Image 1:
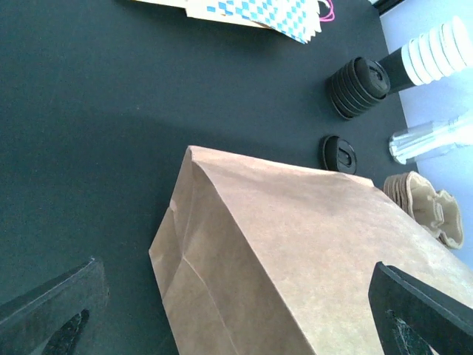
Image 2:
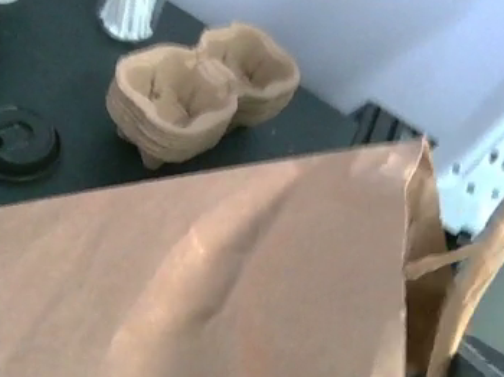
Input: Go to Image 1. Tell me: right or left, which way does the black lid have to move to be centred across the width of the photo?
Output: Left.
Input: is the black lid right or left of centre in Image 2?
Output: Left.
